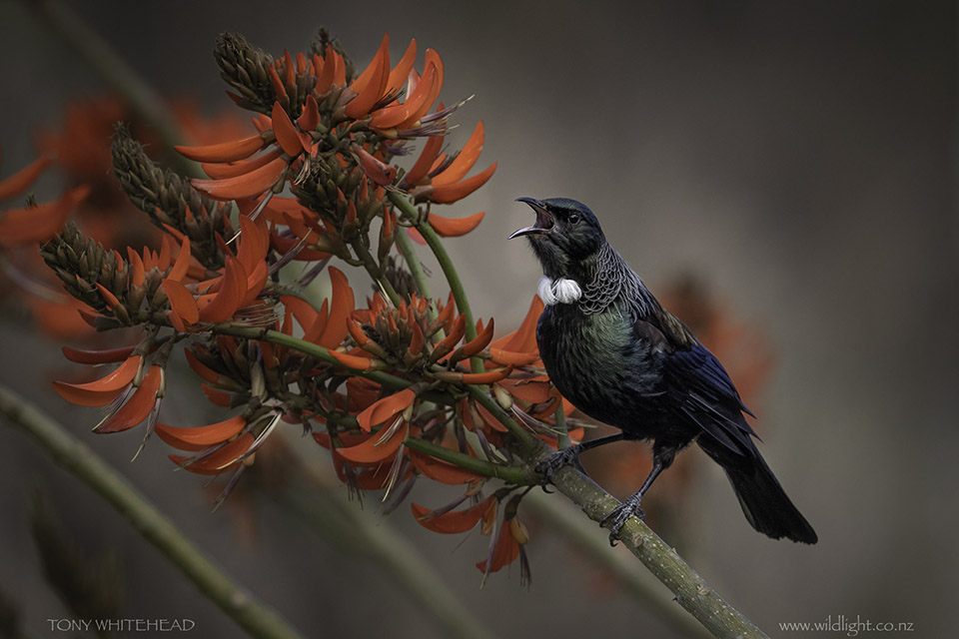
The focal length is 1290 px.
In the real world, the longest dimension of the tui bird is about 30 cm.
